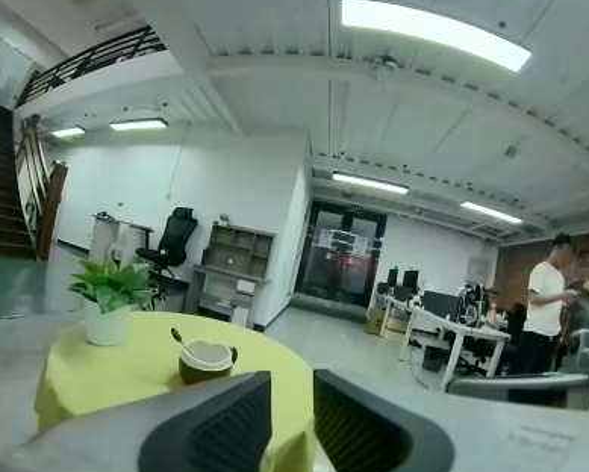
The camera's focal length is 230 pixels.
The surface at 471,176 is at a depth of 3.04 metres.
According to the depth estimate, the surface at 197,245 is 2.95 metres from the camera.
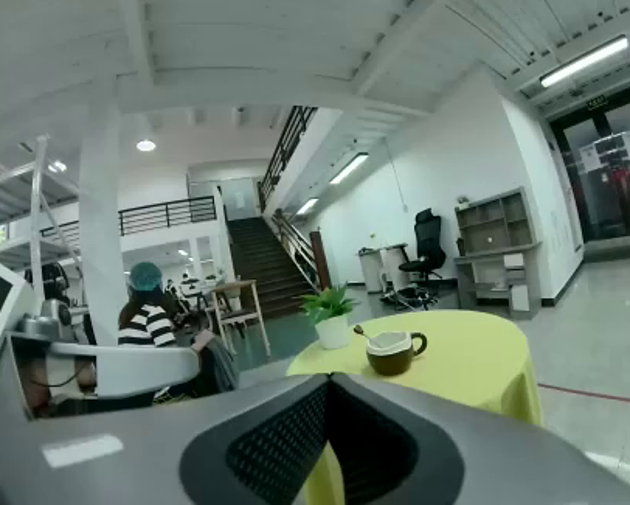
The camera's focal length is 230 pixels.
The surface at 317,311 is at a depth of 0.63 metres.
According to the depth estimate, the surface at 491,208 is 2.21 metres from the camera.
